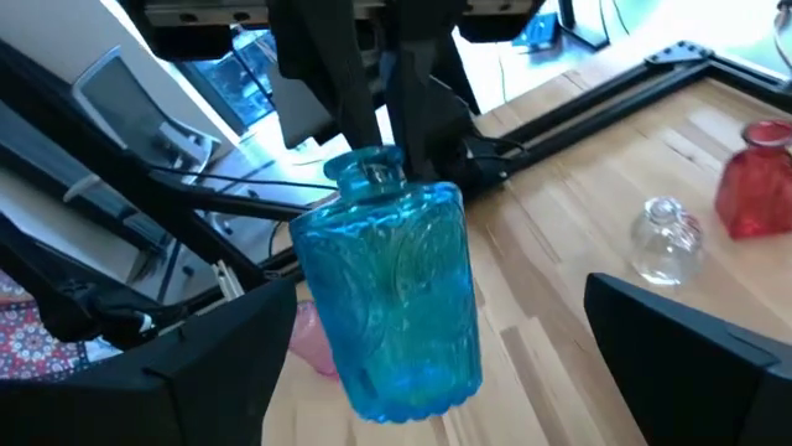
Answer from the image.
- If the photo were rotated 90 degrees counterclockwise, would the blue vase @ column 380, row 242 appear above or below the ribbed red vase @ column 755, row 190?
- below
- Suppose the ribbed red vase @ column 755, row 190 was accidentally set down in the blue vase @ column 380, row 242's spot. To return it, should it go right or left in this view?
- right
